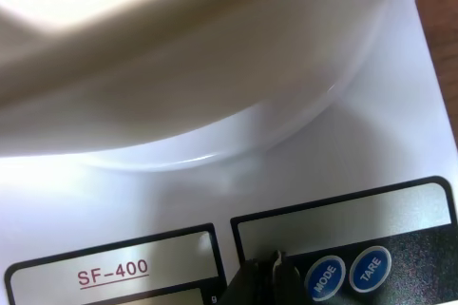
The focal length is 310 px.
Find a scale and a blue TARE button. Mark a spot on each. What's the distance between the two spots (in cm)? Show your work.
Scale: at (121, 241), depth ≈ 9.6 cm
Blue TARE button: at (371, 269), depth ≈ 9.5 cm
Offset across the image ≈ 7.8 cm
Depth offset = 9.6 - 9.5 = 0.1 cm
Total distance = sqrt(offset across the image^2 + depth offset^2) = sqrt(7.8^2 + 0.1^2) = 7.8 cm
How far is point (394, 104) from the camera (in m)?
0.095
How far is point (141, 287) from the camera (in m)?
0.096
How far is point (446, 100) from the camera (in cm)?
11.7
